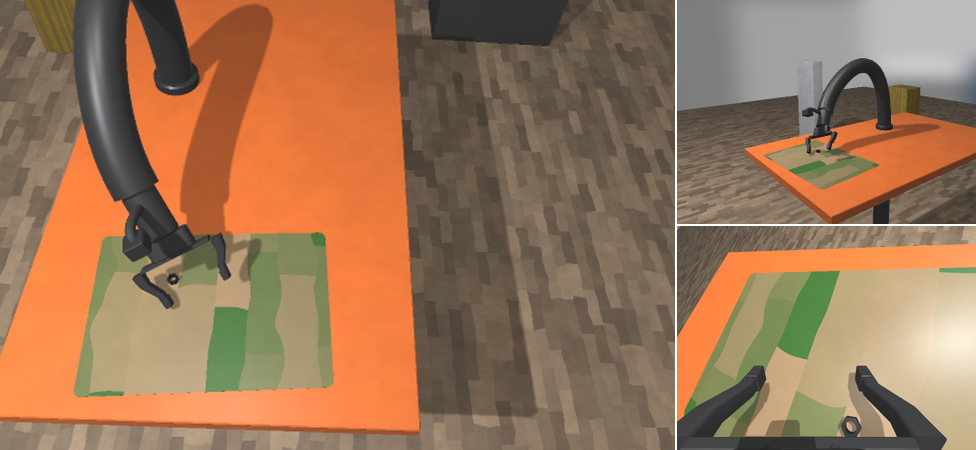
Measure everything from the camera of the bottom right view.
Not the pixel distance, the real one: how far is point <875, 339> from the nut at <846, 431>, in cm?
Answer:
9.7 centimetres
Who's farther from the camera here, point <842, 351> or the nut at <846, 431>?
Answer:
point <842, 351>
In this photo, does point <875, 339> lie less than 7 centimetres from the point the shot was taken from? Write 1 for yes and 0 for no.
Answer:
0
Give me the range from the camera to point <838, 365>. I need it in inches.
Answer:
6.1 inches
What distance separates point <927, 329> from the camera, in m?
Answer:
0.142 metres
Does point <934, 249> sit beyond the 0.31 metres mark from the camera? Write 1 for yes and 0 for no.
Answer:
0
